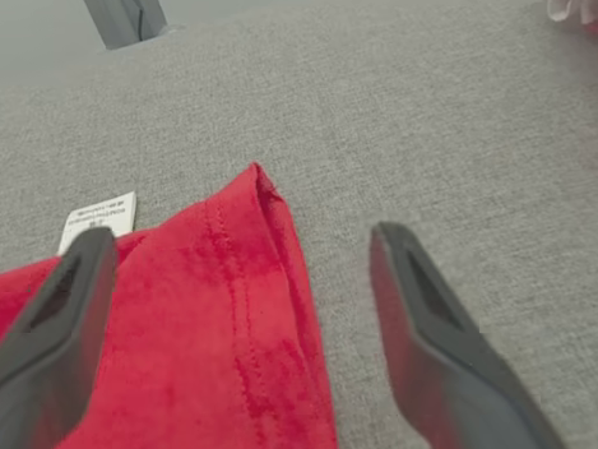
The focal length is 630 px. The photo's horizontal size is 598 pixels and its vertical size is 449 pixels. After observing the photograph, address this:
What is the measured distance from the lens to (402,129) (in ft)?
0.735

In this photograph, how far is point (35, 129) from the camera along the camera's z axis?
0.939ft

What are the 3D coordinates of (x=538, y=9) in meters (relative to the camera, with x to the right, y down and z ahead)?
(0.100, -0.091, 0.270)

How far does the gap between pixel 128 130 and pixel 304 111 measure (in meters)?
0.078

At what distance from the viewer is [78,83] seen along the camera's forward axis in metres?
0.324

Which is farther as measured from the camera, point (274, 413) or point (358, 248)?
point (358, 248)

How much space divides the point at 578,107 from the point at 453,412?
0.565 ft

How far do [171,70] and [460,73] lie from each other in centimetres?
14.1

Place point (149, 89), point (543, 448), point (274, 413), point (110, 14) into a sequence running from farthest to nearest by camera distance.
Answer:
point (110, 14) → point (149, 89) → point (274, 413) → point (543, 448)

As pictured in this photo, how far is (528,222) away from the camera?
0.184 m

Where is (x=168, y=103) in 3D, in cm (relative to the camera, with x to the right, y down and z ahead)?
(-5.8, -5.4, 27.7)

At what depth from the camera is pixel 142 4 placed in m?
0.627

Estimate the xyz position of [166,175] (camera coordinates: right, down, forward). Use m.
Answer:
(-0.050, -0.019, 0.232)

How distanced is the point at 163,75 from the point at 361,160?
0.438 feet

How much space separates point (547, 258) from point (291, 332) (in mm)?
71

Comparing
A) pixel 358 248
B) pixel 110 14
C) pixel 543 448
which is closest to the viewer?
pixel 543 448

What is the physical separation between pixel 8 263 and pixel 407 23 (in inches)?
7.79

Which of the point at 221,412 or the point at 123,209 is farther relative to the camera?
the point at 123,209

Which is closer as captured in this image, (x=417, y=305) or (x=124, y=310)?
(x=417, y=305)

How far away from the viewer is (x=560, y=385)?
14.8cm

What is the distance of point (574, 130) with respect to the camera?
0.208 meters

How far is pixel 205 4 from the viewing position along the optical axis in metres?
0.641

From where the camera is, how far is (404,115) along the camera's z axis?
0.231m
